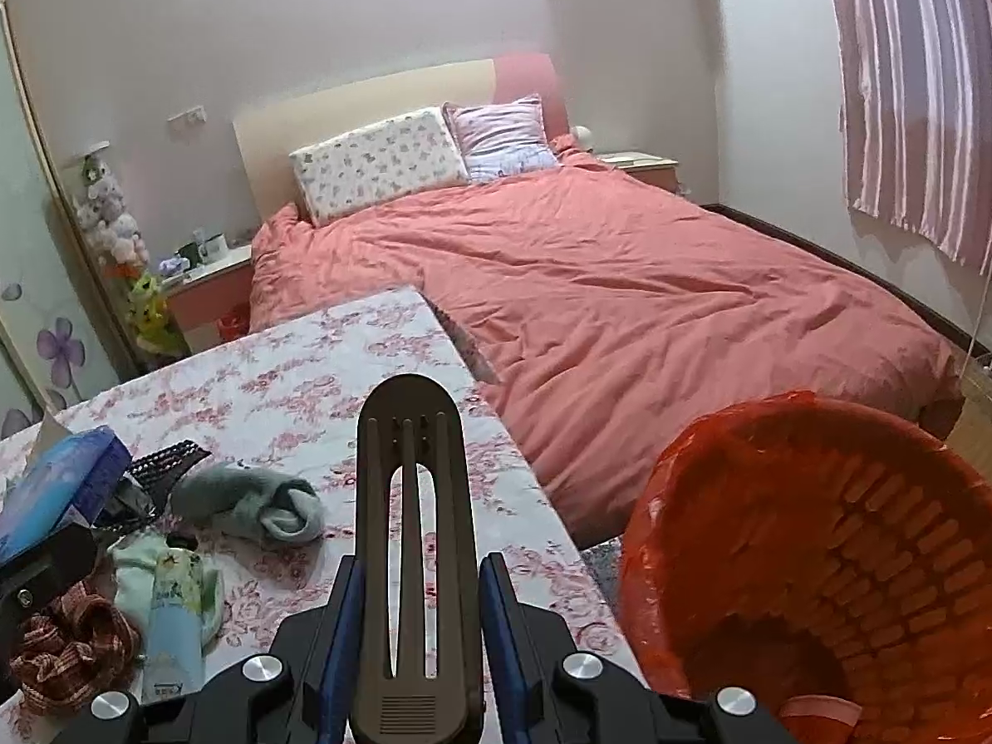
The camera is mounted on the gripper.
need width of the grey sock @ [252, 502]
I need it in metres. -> ~0.038 m
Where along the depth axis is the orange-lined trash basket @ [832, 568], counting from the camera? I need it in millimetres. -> ~307 mm
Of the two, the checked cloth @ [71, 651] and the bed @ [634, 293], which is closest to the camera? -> the checked cloth
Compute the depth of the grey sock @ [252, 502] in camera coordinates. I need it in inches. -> ~10.0 in
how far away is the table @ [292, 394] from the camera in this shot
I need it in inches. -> ~15.2 in
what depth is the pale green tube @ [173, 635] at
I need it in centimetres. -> ~20.3 cm
